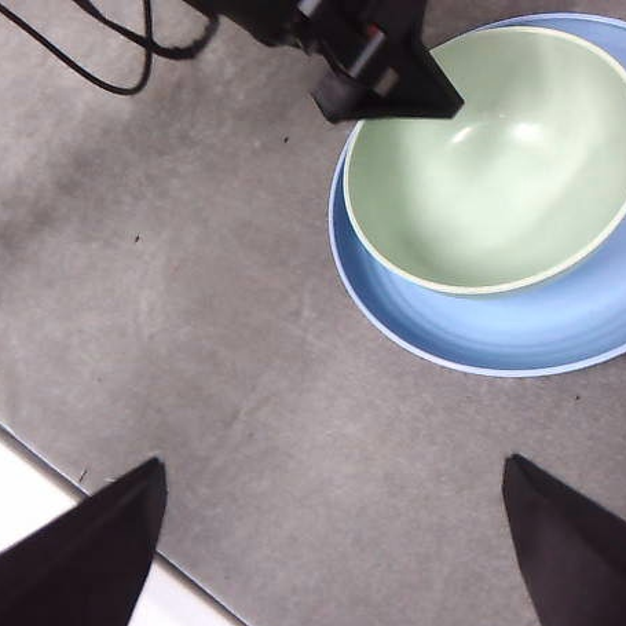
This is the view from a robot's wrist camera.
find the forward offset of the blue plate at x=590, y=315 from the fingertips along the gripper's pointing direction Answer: 18.0 cm
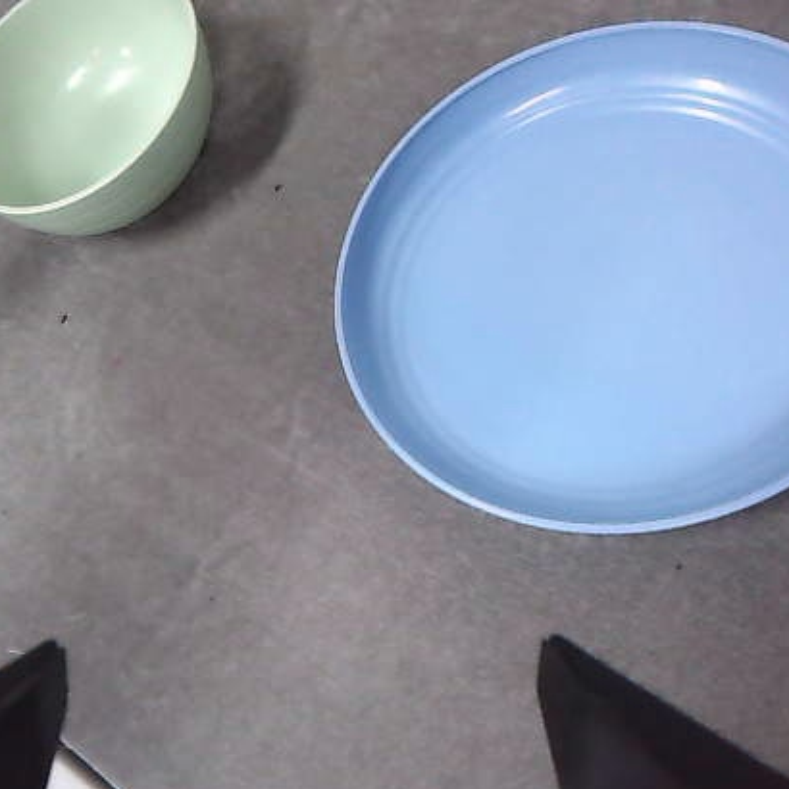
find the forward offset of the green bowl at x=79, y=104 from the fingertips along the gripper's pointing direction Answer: 40.5 cm
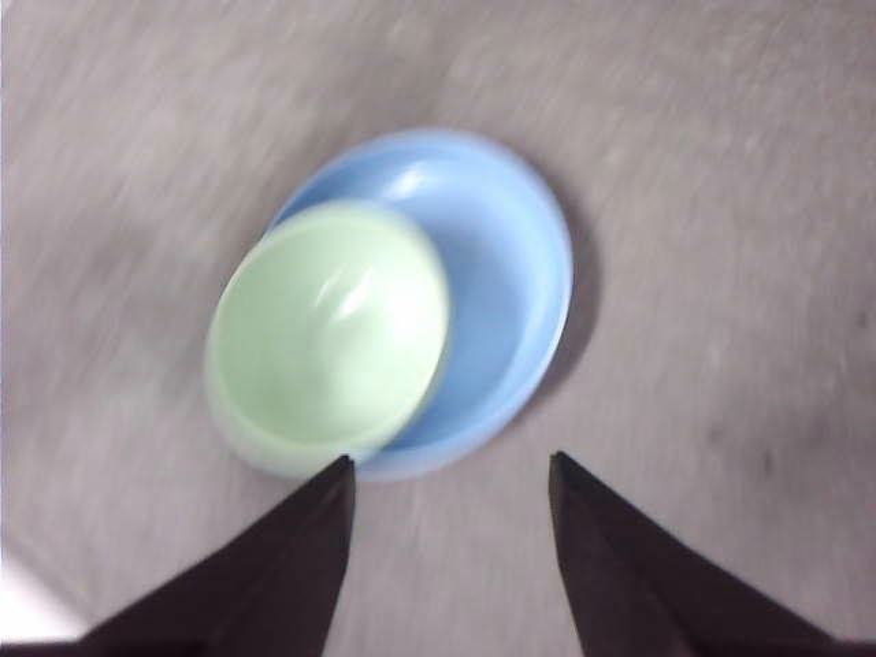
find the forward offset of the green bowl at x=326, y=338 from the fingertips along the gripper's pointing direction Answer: 23.5 cm
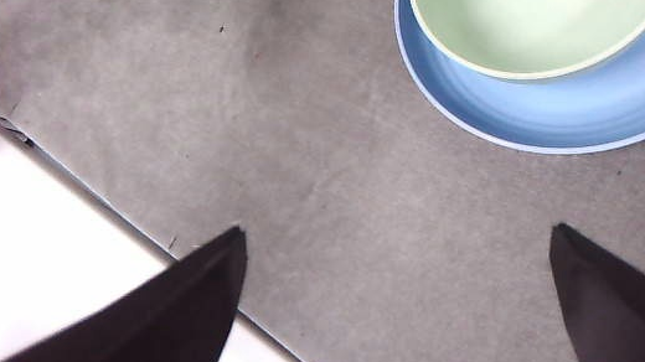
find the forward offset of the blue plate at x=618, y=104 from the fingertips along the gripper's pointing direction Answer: 18.1 cm
